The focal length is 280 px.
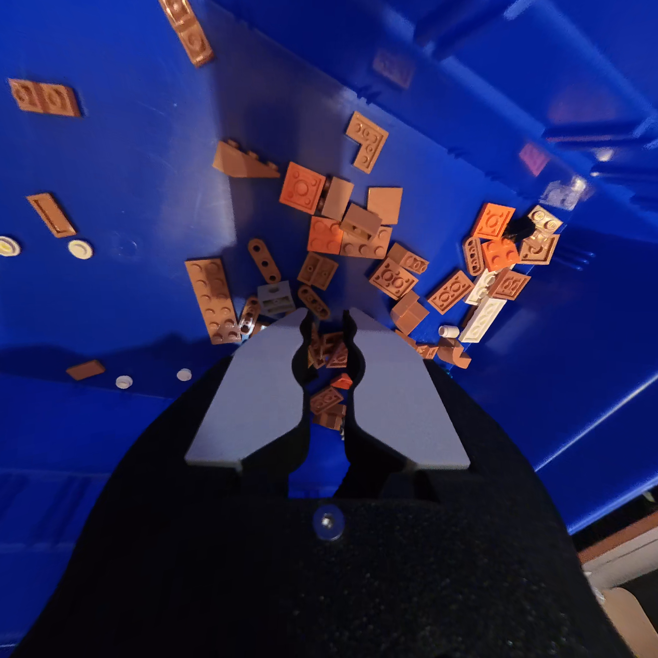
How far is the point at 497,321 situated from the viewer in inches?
7.08

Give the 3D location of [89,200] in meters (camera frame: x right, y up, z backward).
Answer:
(-0.096, 0.052, -0.111)

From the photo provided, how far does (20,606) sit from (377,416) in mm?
142

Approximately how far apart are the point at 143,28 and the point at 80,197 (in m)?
0.063

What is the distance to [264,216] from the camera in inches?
4.95

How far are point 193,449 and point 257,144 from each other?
4.40 inches

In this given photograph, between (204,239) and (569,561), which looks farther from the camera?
(204,239)

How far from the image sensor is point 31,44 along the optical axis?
0.087 m

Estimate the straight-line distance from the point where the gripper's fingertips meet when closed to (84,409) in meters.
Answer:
0.143

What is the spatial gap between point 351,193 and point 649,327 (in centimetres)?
14.0

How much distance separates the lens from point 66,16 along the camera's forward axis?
85 mm

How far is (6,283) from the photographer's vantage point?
123 mm

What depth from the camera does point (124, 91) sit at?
0.096 metres

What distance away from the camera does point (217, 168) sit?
10.6cm

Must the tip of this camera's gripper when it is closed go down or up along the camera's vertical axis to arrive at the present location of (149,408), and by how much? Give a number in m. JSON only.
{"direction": "down", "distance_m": 0.056}

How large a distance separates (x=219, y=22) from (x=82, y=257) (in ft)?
0.340

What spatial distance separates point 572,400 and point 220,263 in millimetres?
183

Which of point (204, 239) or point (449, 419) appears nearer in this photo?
point (449, 419)

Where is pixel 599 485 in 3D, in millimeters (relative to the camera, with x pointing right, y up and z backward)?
(120, -70, -123)

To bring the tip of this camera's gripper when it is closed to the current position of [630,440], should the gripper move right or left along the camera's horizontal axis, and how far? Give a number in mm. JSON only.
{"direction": "right", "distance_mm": 128}

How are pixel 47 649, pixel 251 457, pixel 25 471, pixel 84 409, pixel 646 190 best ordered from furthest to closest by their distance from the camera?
pixel 84 409
pixel 25 471
pixel 646 190
pixel 251 457
pixel 47 649

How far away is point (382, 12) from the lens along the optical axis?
61 millimetres

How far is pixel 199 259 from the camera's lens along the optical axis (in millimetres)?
129

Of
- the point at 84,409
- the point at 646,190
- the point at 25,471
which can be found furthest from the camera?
the point at 84,409

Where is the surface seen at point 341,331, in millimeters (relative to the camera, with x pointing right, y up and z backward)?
(7, -2, -164)

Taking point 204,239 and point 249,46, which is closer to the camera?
point 249,46

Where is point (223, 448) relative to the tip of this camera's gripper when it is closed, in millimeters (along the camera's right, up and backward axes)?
(-25, -37, 79)
